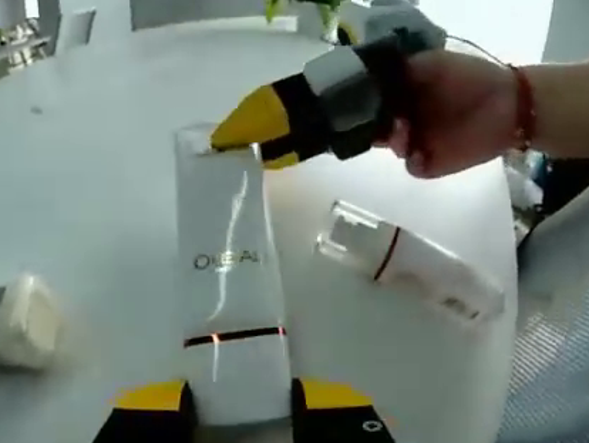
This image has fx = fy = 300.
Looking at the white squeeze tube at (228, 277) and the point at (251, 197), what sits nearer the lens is the white squeeze tube at (228, 277).
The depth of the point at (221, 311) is 110 millimeters.
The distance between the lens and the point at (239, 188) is 148 millimeters.
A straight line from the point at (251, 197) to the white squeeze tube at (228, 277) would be 44 millimeters long.
